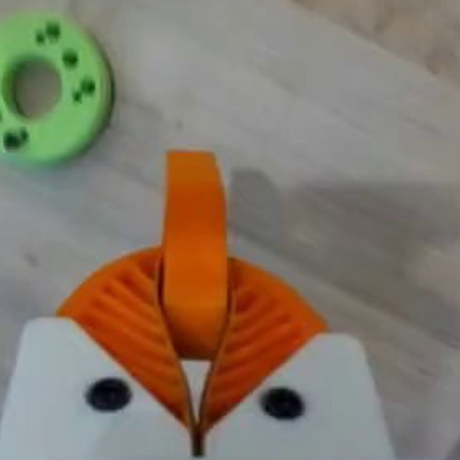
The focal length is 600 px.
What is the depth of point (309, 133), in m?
0.36
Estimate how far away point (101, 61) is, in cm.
35.7
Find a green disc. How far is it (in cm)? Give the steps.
Pixel: (36, 36)
Opposite edges: (2, 19), (70, 154)
Size in the image = √((70 − 2)² + (154 − 19)²) = 151 px
Actual size ≈ 9.0 cm
Distance from the camera = focal length × actual size / size in the image = 600 × 9.0 / 151 = 35.8 cm
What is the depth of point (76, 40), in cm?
35.5
